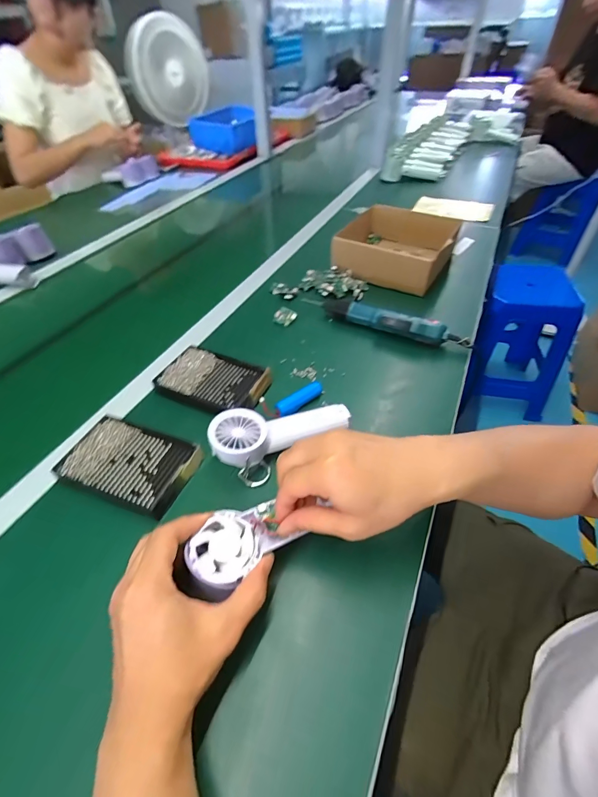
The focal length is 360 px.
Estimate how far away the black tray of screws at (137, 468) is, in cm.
40.9
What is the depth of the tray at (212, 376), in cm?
49.8
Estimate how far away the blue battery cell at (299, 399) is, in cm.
47.5
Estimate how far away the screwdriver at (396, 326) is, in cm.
57.6
